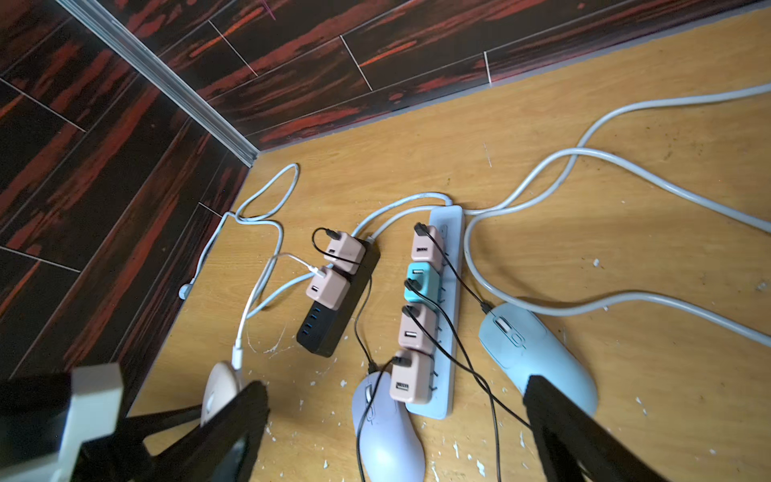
| fingertips to the pale blue strip located at column 448, row 225 | 27.4 centimeters. |
